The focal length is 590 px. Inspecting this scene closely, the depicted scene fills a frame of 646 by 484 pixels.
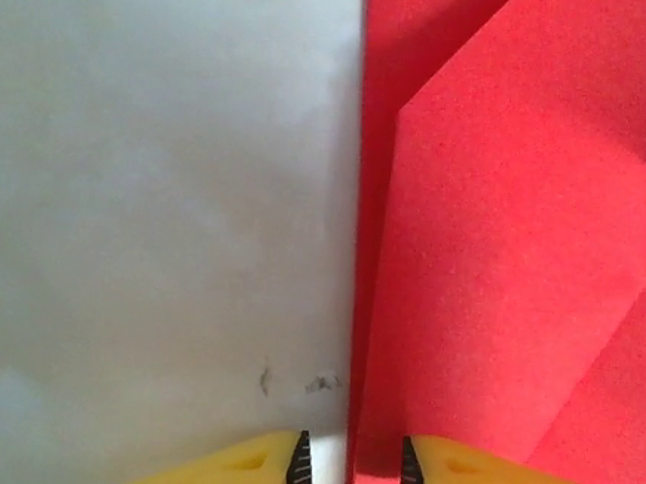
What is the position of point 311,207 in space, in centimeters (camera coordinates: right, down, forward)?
(-0.2, -0.5, 8.4)

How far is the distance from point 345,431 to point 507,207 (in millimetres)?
47

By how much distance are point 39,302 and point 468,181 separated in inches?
2.38

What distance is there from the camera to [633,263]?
98 millimetres

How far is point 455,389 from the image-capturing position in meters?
0.10

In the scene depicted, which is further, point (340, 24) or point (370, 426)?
point (370, 426)

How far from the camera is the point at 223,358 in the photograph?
0.09 metres

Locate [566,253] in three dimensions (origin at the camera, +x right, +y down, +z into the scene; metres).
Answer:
(0.040, 0.002, 0.093)

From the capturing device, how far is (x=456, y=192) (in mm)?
85

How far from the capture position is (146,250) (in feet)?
0.26

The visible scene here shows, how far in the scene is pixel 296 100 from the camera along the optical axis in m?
0.08

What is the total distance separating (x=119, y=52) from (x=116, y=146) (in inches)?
0.43

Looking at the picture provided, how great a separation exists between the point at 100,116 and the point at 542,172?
0.202 feet

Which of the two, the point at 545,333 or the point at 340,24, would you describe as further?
the point at 545,333

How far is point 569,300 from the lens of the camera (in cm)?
9.7

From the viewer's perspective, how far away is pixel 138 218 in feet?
0.25

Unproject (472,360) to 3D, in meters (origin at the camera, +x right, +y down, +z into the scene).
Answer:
(0.025, 0.020, 0.097)

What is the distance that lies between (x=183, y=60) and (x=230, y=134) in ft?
0.04

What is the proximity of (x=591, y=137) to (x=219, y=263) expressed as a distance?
5.8cm

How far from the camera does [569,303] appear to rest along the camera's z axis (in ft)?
0.32
